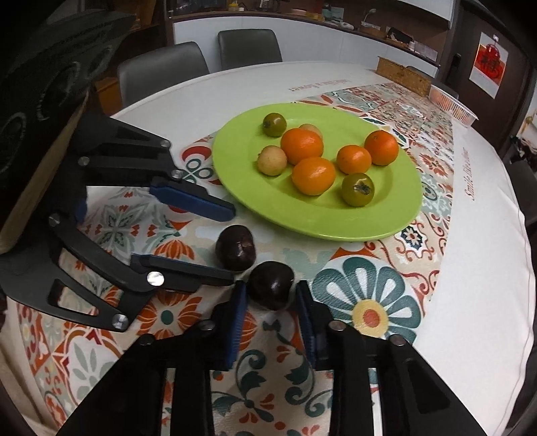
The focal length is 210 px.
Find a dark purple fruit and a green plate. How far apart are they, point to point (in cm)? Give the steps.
Dark purple fruit: pixel (269, 283), depth ≈ 11.2 cm
Green plate: pixel (325, 217), depth ≈ 14.6 cm
Gap across the image ≈ 5.6 cm
Depth gap = 14.6 − 11.2 = 3.4 cm
Distance = √(gap across the image² + depth gap²) = √(5.6² + 3.4²) = 6.6 cm
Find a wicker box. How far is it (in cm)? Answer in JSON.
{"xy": [412, 82], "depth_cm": 56.2}
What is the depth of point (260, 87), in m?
0.344
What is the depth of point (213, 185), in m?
0.181
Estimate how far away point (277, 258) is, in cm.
14.4
